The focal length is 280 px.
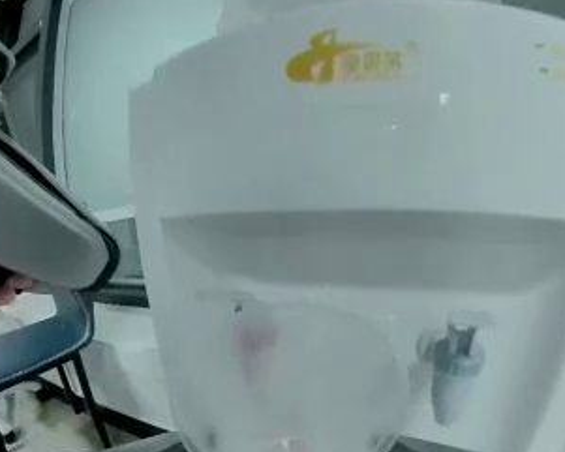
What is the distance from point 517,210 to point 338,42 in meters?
0.112

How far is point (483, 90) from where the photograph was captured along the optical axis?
0.109 meters

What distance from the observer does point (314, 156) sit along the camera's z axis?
13.8cm

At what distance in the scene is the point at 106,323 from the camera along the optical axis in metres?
0.925

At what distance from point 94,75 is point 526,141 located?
1602mm

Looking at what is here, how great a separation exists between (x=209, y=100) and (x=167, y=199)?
0.063m

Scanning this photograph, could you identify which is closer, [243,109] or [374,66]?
[374,66]

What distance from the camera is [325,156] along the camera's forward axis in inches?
5.36

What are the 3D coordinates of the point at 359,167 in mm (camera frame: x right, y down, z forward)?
(35, -28, 131)

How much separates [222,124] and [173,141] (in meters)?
0.036

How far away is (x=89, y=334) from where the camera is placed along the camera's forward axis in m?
0.702

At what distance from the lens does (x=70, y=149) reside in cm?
127.7

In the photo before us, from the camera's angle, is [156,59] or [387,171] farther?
[156,59]

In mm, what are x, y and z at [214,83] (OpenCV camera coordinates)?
(-37, -80, 155)

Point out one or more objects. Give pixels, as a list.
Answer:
- white water dispenser (528, 149)

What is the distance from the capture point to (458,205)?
0.116m

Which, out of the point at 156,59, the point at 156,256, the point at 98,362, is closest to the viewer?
the point at 156,256

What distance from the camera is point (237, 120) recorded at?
5.95 inches
